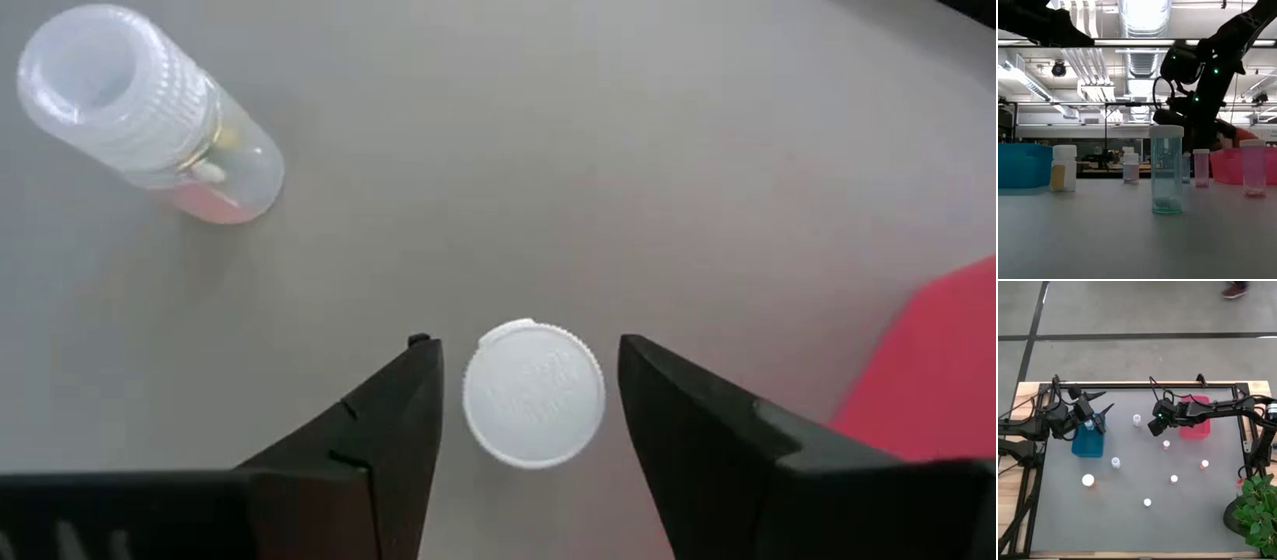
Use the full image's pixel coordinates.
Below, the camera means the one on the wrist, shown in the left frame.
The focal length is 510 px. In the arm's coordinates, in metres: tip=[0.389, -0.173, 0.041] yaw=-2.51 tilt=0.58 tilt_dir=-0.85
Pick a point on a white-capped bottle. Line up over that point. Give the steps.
White-capped bottle: pixel (534, 394)
Spot straight below the gripper: (546, 367)
Gap right in the picture: about -0.002 m
Gap up in the picture: about -0.006 m
Picture right, in the arm's axes = (cos(yaw), sin(yaw)) = (cos(-2.51), sin(-2.51)) = (-0.807, -0.590)
Picture up, in the arm's axes = (-sin(yaw), cos(yaw)) = (0.590, -0.807)
Move = gap right * picture right + gap up * picture up = -0.002 * (-0.807, -0.590) + (-0.006) * (0.590, -0.807) = (-0.002, 0.006) m
Target = tip + move = (0.389, -0.173) + (-0.002, 0.006) = (0.387, -0.167) m
Distance to move = sqrt((-0.002)^2 + 0.006^2) = 0.006 m
Lined up before the move (within 0.02 m)? 0.006 < 0.02, so yes
